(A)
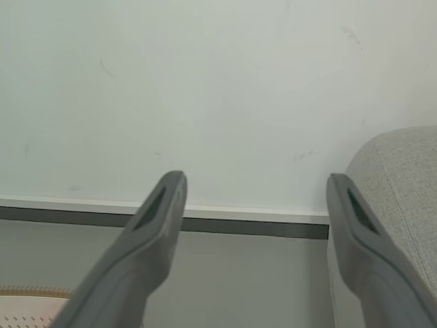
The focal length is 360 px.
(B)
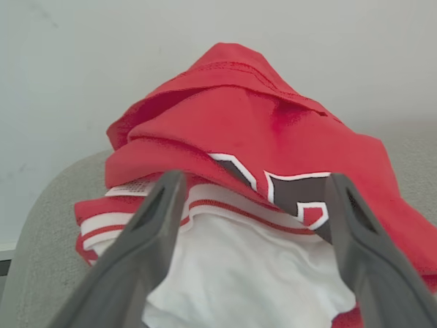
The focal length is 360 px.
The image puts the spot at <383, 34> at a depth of 450 mm.
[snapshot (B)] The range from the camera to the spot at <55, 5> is 381 mm.
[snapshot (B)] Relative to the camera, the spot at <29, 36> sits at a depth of 396 mm.
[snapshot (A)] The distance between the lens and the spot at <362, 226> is 82 mm.
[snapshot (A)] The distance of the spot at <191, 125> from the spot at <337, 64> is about 291 mm.
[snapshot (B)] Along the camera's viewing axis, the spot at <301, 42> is 443 mm out.
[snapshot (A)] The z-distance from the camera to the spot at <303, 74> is 602 mm.
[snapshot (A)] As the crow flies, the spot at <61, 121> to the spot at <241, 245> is 446 mm.
